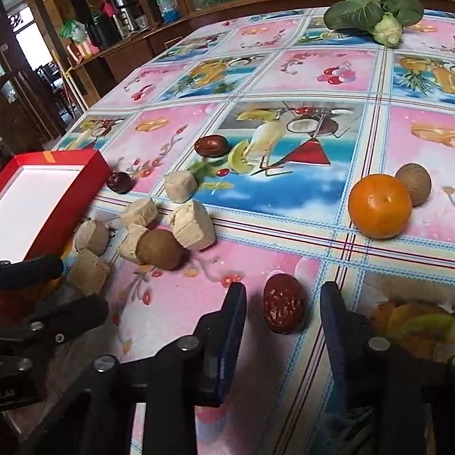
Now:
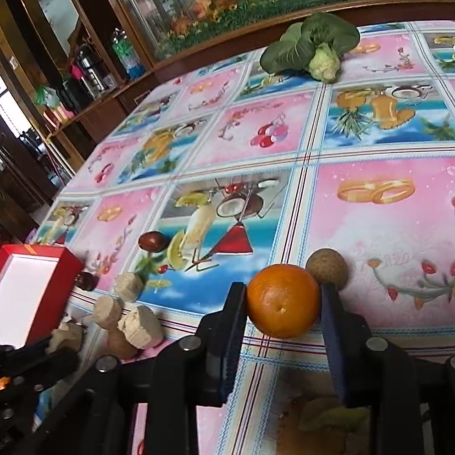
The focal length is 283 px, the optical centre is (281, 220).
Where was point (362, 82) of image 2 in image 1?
[421, 53]
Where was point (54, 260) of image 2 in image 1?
[77, 167]
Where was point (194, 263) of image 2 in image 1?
[262, 168]
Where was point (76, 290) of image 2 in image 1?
[104, 193]
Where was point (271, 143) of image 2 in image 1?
[339, 82]
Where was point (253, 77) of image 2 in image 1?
[311, 30]
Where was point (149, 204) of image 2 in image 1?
[204, 116]
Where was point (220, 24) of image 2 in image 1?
out of view
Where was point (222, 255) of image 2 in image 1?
[296, 163]
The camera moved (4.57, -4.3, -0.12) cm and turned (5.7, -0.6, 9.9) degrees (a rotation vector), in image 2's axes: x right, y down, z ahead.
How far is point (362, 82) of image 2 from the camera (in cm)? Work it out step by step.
In image 1: (421, 53)
Lens distortion: too large to triangulate
Estimated depth ≈ 28.8 cm
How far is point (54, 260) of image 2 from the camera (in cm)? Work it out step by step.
In image 1: (77, 167)
Lens distortion: too large to triangulate
Estimated depth ≈ 24.7 cm
